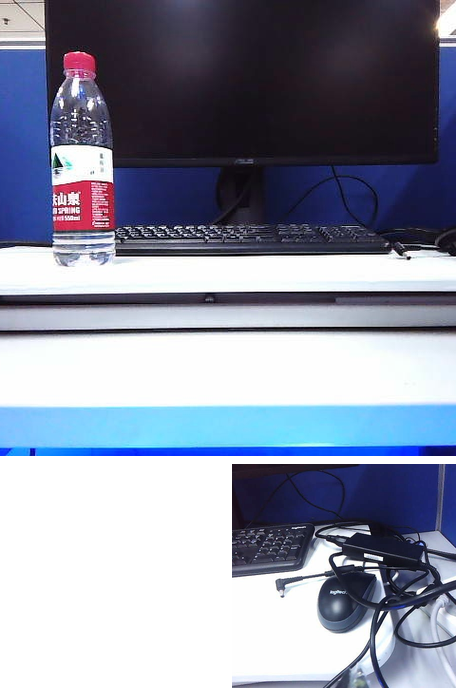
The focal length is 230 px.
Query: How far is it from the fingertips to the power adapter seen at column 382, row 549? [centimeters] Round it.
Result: Roughly 29 cm.
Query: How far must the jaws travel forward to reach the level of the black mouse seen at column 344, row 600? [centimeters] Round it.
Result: Something like 13 cm.
